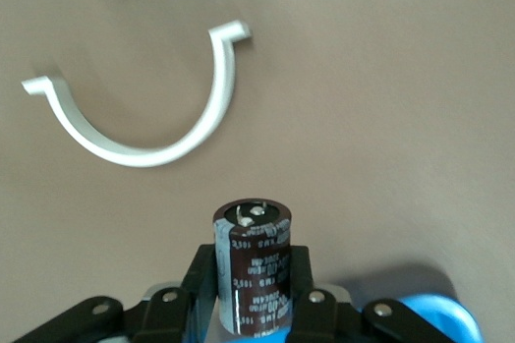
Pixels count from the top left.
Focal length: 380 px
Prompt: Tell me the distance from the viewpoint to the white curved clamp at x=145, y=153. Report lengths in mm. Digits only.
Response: 326

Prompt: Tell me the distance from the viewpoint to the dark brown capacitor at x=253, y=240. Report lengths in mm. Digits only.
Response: 134

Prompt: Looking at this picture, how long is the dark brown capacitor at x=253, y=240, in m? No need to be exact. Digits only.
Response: 0.05

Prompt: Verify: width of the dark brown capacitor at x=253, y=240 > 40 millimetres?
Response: no

